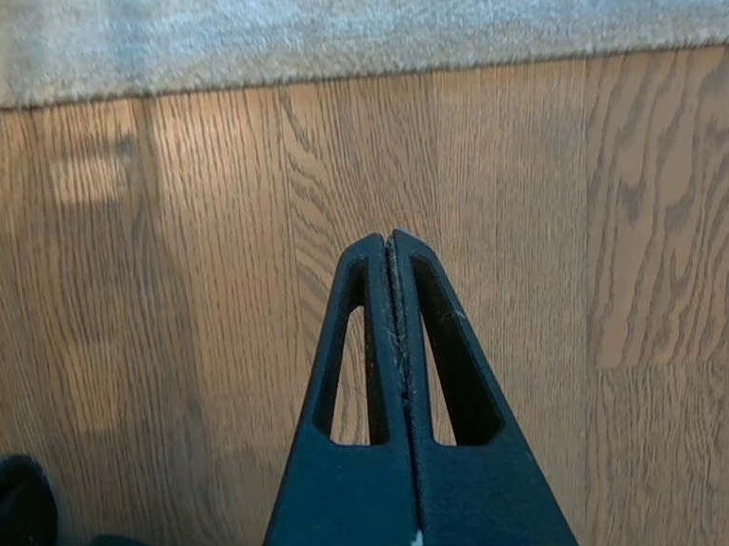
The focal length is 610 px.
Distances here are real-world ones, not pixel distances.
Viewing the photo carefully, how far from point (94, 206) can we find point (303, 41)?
226 mm

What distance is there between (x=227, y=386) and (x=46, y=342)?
16.8cm

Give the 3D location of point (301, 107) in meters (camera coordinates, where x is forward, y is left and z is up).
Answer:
(0.503, 0.053, 0.136)

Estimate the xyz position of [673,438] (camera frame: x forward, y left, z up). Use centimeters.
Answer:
(56.2, -28.0, -15.1)

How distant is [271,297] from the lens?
534mm

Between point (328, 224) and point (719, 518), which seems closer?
point (328, 224)

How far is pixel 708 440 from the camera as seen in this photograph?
1.854 feet

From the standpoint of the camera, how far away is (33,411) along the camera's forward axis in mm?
551

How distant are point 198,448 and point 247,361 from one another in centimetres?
9.9

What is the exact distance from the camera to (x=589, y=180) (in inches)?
20.37

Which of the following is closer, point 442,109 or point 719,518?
point 442,109

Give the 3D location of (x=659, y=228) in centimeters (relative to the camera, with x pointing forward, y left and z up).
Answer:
(52.7, -24.9, 3.7)

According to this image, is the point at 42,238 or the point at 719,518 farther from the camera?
the point at 719,518

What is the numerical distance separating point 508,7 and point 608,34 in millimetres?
83

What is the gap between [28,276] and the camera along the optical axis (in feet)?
1.728

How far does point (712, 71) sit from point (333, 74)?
0.306 metres

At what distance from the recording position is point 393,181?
51.5 centimetres

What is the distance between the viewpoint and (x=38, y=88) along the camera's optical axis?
1.587 feet

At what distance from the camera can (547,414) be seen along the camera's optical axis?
55.4 cm

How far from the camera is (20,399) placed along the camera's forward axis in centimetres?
54.9

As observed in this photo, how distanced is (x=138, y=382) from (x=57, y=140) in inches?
8.82
